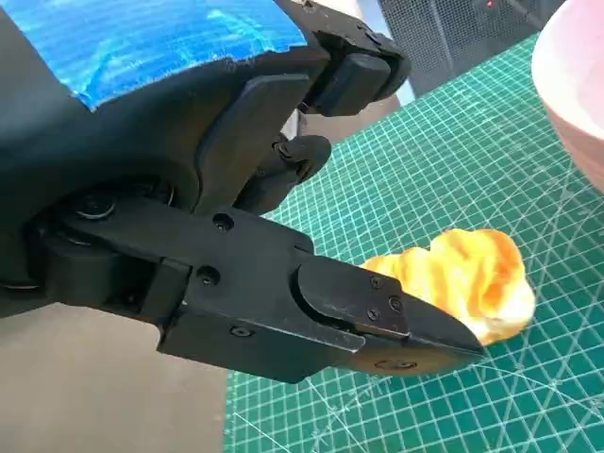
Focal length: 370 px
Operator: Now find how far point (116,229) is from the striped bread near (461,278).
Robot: 17.1 cm or so.
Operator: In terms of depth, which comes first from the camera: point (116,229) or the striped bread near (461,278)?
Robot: Point (116,229), it seems.
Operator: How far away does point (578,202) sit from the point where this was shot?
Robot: 22.0 cm or so.
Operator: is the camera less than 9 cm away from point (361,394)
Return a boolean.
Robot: False
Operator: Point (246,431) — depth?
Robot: Roughly 23.9 cm from the viewpoint.
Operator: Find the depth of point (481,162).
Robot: The camera is 28.0 cm from point (481,162).
